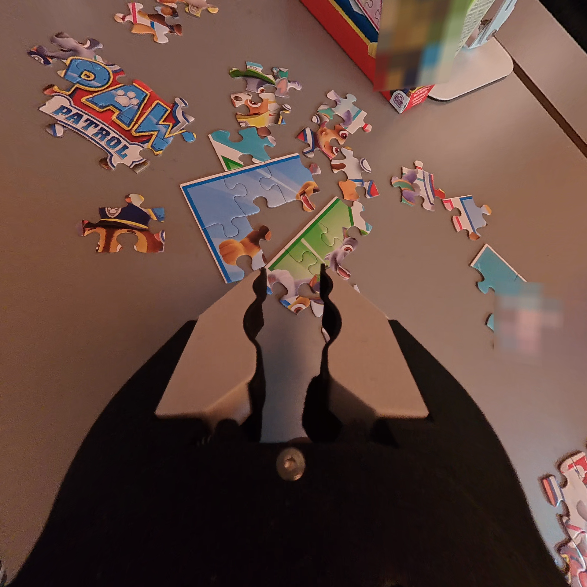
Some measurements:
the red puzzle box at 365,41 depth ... 227 mm
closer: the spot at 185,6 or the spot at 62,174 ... the spot at 62,174
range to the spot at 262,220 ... 182 mm
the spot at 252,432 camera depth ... 145 mm
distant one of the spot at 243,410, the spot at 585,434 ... the spot at 585,434
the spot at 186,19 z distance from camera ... 217 mm
